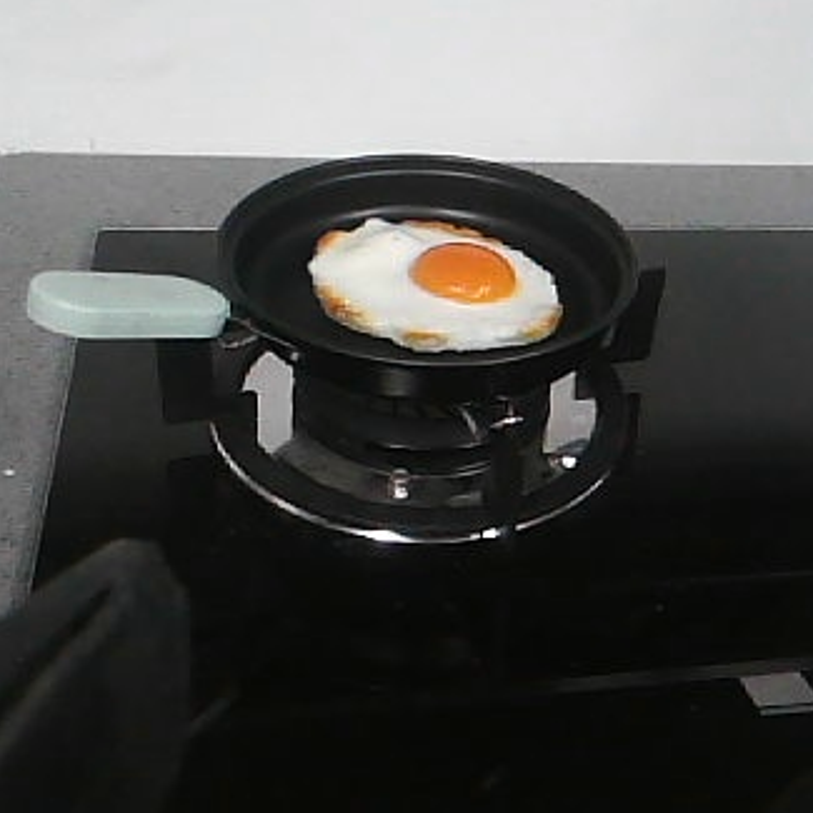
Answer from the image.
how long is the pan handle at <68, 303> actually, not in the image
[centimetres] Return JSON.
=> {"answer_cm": 6.1}
